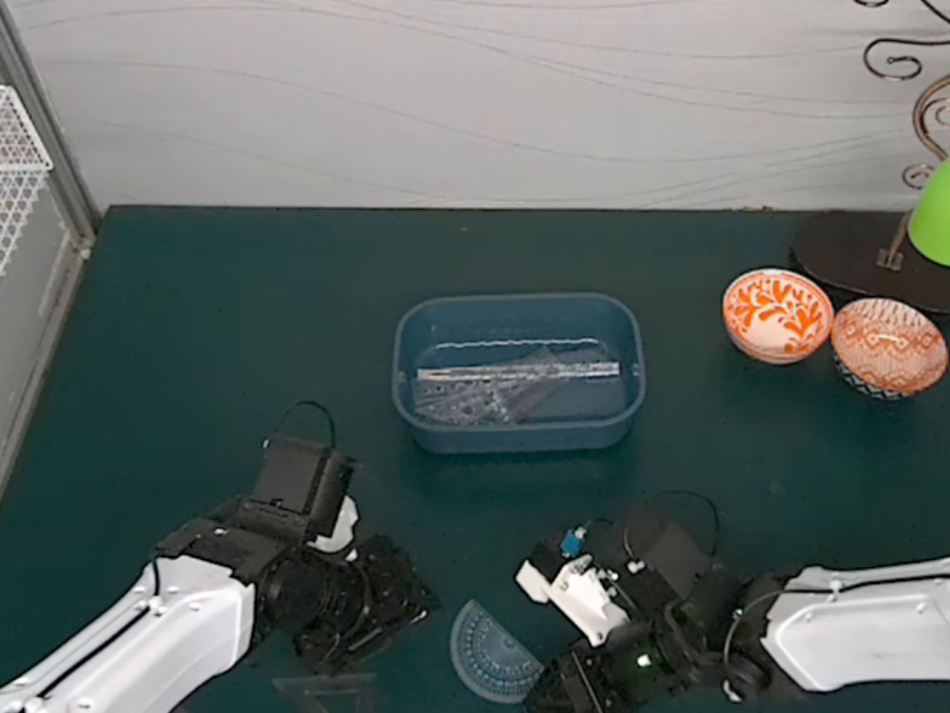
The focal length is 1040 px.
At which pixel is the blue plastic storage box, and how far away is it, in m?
(473, 372), 1.078 m
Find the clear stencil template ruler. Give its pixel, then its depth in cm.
(493, 395), 106.4 cm
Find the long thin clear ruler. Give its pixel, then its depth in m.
(502, 372), 1.076 m
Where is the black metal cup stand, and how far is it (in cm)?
(869, 259), 117.3 cm
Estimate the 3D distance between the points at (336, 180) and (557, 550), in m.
0.579
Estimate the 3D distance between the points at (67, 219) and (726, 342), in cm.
77.6
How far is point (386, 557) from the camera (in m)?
0.798
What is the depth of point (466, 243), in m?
1.220
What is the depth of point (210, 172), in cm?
121.3
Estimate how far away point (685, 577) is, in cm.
73.7
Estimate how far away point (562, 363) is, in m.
1.087
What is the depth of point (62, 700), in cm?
48.5
